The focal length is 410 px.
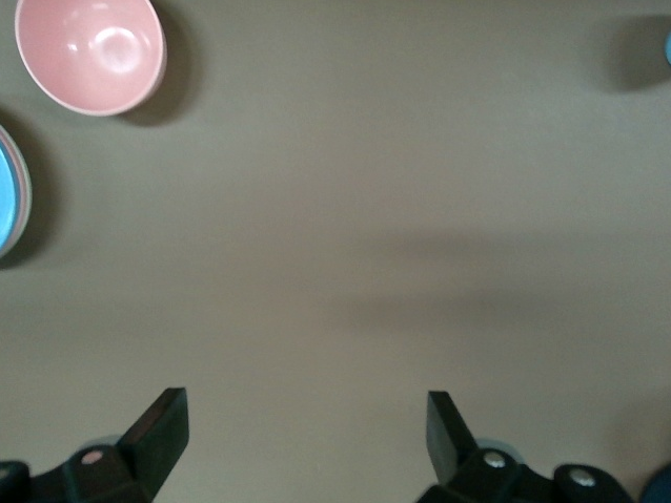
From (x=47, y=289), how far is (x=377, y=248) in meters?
0.404

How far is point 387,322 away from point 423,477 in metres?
0.236

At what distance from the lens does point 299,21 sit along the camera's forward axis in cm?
43.8

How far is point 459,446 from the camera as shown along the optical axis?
11.4 cm

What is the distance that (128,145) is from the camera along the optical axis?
1.517ft

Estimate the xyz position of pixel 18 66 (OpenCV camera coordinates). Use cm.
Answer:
(-34.6, -20.2, 44.4)

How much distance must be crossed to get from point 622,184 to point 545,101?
0.139 m

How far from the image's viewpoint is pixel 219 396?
52.7cm

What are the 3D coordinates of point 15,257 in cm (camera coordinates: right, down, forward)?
(-38.4, 0.8, 48.6)

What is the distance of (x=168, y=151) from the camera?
0.464 meters

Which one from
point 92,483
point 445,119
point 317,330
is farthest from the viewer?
point 317,330

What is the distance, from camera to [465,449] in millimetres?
113

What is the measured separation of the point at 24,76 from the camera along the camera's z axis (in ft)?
1.462

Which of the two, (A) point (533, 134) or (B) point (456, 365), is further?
(B) point (456, 365)

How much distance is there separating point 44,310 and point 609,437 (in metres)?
0.757

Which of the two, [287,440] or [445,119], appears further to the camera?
[287,440]

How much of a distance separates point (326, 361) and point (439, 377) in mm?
147

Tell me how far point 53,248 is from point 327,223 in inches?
12.98

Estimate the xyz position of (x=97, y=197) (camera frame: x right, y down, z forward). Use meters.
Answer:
(-0.278, -0.063, 0.473)

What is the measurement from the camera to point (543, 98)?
0.457 m

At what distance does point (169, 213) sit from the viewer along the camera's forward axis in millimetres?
478

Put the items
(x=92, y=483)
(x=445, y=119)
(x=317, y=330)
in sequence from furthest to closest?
(x=317, y=330) > (x=445, y=119) > (x=92, y=483)

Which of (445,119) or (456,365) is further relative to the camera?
(456,365)
